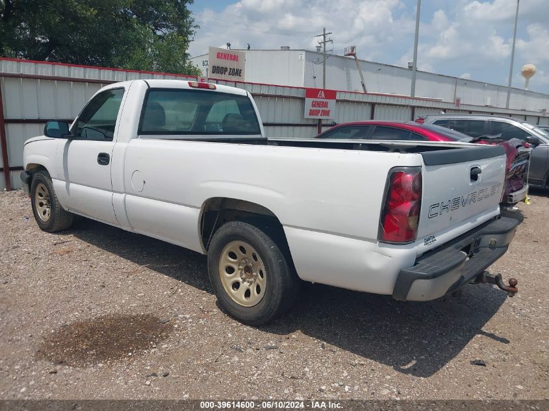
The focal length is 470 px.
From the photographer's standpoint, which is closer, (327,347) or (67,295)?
(327,347)

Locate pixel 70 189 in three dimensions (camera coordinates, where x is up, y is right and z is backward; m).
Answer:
(0.18, -2.27, -5.25)

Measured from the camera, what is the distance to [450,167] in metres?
3.12

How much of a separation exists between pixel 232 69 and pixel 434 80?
3789 cm

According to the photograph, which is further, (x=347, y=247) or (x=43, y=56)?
(x=43, y=56)

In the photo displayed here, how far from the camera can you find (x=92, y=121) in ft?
17.0

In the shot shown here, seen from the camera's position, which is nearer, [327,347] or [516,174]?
[327,347]

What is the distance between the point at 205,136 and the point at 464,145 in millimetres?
2594

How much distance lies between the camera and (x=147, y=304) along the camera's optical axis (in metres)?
4.10

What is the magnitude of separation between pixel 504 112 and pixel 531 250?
74.6ft

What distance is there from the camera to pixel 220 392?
288 centimetres

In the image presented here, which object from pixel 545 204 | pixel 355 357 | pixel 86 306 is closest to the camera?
pixel 355 357

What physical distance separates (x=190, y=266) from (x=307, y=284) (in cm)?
135

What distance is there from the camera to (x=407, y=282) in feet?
9.26

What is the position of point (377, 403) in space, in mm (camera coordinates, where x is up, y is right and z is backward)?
(-1175, 613, -2793)

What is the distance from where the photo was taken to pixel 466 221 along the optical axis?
140 inches

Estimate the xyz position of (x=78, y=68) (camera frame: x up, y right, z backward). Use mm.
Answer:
(2799, -3993, -9617)

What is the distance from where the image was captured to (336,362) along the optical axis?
324 cm

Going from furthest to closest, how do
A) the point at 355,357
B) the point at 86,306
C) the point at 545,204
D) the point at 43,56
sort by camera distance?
the point at 43,56 > the point at 545,204 > the point at 86,306 > the point at 355,357

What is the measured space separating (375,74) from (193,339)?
153 feet

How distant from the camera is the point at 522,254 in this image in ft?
19.6

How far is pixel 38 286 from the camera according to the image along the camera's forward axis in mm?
4445

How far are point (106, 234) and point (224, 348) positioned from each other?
3.36 meters
